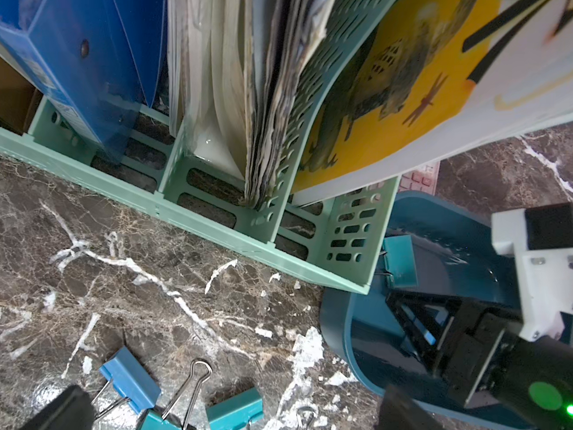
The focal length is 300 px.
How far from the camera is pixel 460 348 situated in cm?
23.5

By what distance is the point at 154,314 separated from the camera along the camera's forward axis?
249 mm

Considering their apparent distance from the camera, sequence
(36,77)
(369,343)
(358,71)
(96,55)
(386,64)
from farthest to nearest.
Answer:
(369,343), (358,71), (386,64), (96,55), (36,77)

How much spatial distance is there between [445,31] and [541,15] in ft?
0.167

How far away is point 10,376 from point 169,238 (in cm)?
16.5

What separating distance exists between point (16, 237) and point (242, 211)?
19.5 cm

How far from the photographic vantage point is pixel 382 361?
32.5 cm

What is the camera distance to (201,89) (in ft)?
0.543

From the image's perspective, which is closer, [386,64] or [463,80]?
[463,80]

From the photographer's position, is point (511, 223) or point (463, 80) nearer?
point (463, 80)

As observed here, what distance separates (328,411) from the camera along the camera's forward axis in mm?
305

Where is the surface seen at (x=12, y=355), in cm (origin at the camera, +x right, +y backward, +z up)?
(-22.2, -20.2, -10.7)

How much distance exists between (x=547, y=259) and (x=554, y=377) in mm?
71

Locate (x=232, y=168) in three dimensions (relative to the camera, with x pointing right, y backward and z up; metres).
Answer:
(-0.049, -0.265, 0.038)

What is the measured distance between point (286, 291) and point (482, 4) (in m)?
0.231

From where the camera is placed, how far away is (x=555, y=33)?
0.372 feet

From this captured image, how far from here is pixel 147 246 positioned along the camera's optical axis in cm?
25.2

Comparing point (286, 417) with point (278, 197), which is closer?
point (278, 197)

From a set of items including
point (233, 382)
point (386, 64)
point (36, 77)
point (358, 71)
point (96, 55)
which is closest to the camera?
point (36, 77)

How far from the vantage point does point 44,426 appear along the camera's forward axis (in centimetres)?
6.1

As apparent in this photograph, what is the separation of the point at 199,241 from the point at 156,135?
0.326 feet

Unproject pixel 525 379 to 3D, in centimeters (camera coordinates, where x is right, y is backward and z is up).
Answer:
(15.3, -22.3, -10.2)

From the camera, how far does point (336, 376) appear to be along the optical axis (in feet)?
1.024
